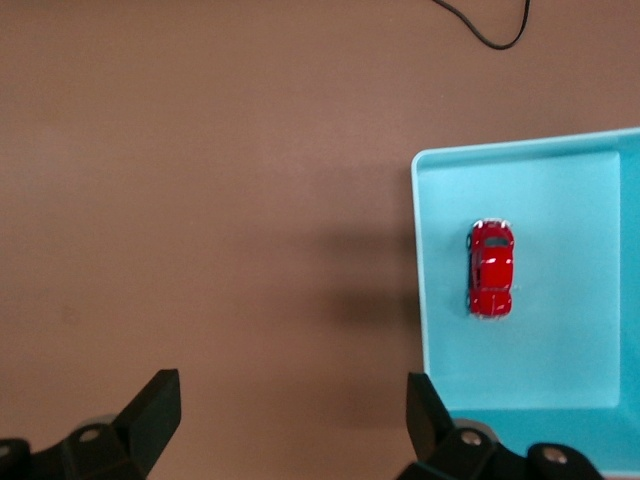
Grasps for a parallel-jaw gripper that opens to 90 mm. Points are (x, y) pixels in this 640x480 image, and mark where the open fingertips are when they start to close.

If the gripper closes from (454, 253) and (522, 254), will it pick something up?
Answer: Yes

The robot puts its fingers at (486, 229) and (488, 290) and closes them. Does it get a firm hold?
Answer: No

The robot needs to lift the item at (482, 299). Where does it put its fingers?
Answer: [[460, 268], [514, 271]]

